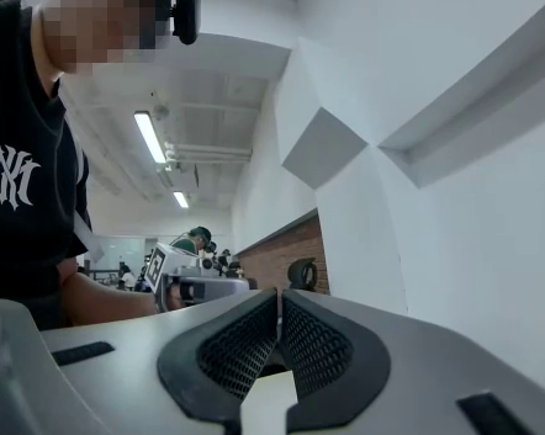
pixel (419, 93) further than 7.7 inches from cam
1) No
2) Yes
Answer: 2
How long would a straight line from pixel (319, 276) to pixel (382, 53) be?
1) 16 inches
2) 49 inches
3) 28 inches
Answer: 2
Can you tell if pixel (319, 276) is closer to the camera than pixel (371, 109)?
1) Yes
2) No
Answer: 2
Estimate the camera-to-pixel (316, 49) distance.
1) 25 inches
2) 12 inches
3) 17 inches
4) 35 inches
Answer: 1
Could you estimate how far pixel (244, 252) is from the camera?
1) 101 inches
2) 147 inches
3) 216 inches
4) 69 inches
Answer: 2
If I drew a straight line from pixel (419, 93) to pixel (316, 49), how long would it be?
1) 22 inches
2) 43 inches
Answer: 1
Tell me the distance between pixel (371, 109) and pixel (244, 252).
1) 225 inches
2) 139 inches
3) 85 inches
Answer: 2
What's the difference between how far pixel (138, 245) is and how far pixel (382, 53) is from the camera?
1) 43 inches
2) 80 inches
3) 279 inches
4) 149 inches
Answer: 4
